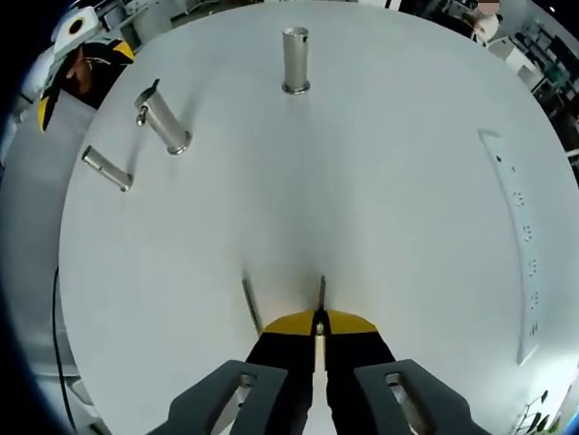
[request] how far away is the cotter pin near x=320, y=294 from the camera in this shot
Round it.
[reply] 12 centimeters.
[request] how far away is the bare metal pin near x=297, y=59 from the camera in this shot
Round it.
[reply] 13 centimeters.
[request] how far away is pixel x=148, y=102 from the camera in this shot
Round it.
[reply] 10 centimeters.
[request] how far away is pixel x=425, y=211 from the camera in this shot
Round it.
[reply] 13 centimeters.
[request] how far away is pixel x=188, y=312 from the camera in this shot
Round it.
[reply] 12 centimeters.
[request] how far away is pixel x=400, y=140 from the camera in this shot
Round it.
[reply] 15 centimeters.
